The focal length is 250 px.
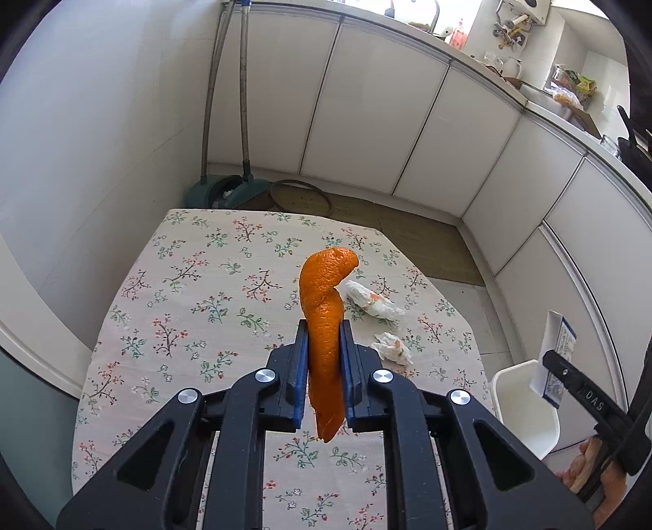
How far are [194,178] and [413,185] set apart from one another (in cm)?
86.9

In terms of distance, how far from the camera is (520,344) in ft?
2.170

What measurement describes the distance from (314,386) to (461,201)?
1185 millimetres

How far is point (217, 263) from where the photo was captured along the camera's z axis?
0.357m

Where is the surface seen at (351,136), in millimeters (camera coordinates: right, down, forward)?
(92, -472, 827)

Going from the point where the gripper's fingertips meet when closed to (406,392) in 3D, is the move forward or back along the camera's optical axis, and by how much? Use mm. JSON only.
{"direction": "back", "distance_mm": 66}

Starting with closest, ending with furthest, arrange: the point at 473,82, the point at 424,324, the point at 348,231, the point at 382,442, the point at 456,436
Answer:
the point at 456,436 → the point at 382,442 → the point at 424,324 → the point at 348,231 → the point at 473,82

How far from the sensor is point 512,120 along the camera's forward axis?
0.692 m

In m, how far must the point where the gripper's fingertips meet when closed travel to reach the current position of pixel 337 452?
0.207

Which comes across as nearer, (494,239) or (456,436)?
(456,436)

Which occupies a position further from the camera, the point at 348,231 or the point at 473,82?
the point at 473,82

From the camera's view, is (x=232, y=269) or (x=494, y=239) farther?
(x=494, y=239)

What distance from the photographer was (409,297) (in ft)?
1.384

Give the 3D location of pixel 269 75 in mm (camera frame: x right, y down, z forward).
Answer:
(-187, -630, 637)

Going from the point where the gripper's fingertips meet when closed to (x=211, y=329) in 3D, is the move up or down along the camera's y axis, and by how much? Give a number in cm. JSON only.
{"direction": "down", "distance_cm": 4.6}

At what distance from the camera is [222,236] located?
0.392 metres

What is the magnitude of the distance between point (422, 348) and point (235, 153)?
900 mm

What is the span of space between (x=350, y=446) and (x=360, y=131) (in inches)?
35.79

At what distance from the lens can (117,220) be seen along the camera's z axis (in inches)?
15.73

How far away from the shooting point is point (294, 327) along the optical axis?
328 mm

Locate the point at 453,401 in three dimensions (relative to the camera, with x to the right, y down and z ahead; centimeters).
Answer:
(3.7, 3.9, 5.8)

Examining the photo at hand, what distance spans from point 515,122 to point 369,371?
1181 mm

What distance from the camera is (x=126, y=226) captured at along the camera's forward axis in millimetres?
442

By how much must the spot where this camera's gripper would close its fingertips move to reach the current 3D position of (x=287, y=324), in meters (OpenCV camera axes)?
(-0.051, 0.043, 0.197)

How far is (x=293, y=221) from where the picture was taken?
0.447 metres

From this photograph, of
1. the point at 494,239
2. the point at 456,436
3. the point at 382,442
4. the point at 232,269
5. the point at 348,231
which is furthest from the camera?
the point at 494,239

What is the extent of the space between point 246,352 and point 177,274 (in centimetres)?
16.1
